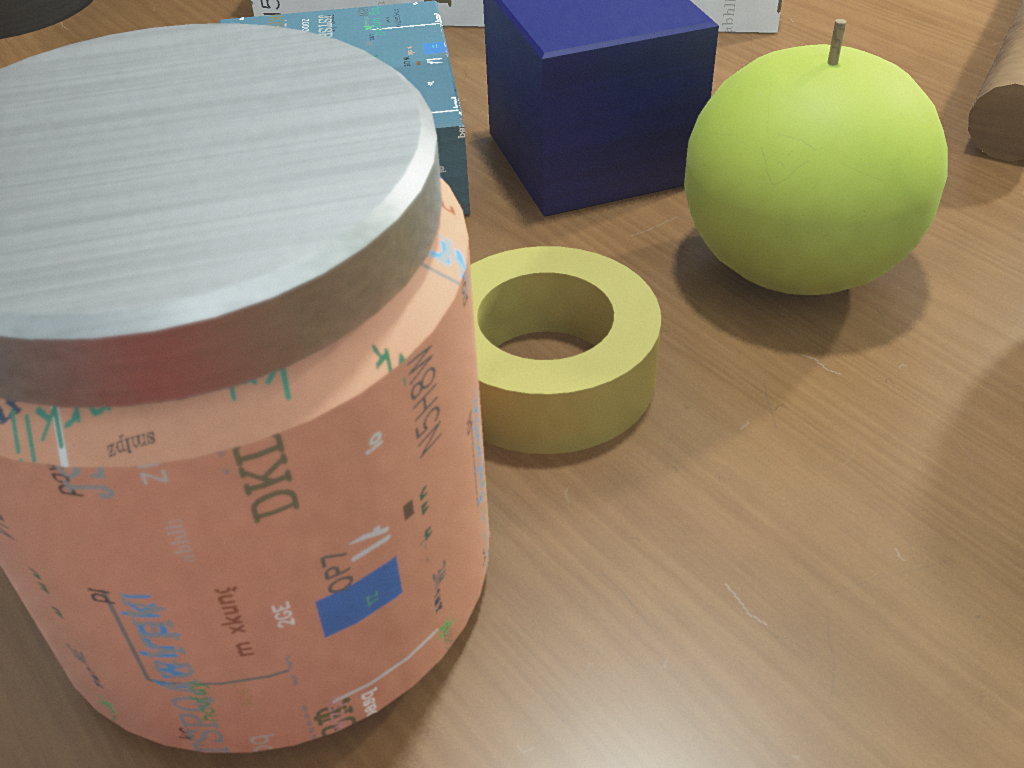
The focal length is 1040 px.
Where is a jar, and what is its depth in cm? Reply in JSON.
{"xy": [235, 381], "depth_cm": 12.9}
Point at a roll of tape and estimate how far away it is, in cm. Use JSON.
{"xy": [570, 386], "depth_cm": 22.5}
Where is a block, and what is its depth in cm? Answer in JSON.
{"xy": [596, 94], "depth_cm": 28.2}
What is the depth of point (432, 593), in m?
0.178
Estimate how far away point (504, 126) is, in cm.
31.9
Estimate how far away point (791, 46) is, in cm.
37.9
